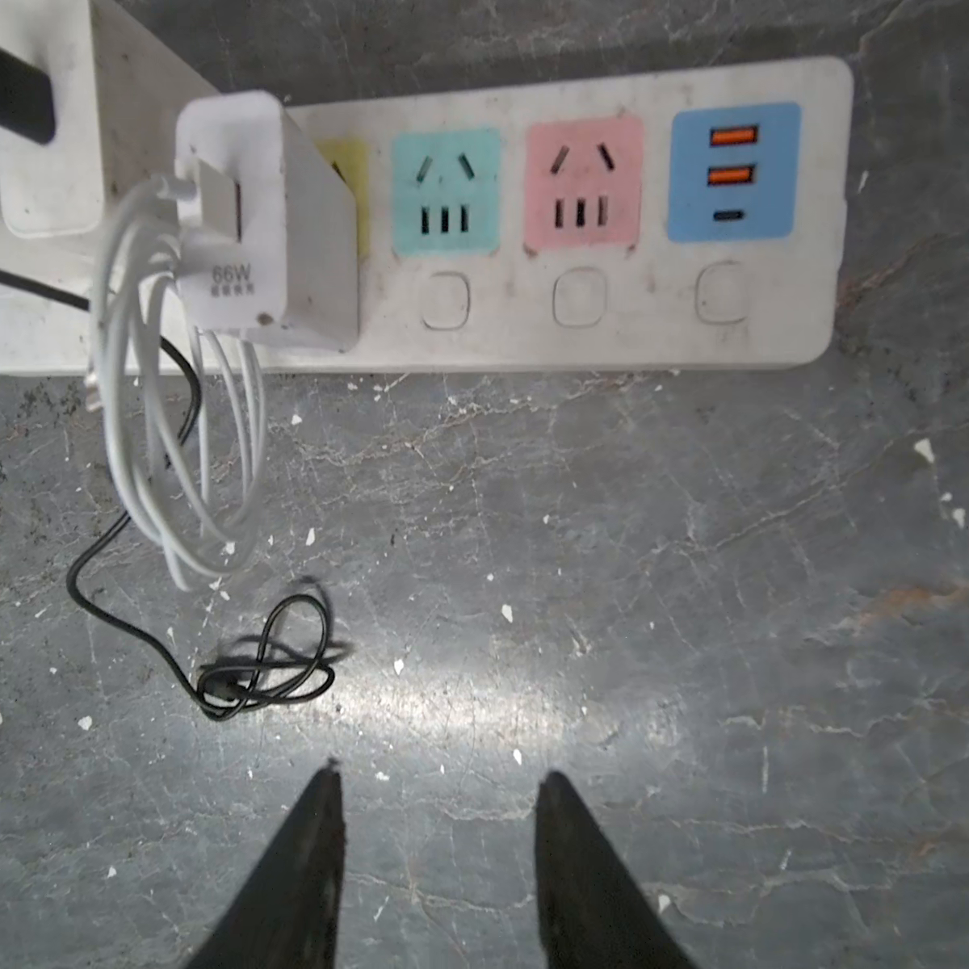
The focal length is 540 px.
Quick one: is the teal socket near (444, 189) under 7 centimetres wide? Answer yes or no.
yes
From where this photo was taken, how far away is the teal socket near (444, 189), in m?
0.17 metres
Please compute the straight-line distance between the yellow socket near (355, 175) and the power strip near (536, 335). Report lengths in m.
0.07 metres
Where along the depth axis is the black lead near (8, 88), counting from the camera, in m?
0.12 metres
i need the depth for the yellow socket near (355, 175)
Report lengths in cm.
17 centimetres
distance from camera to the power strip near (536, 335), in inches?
7 inches
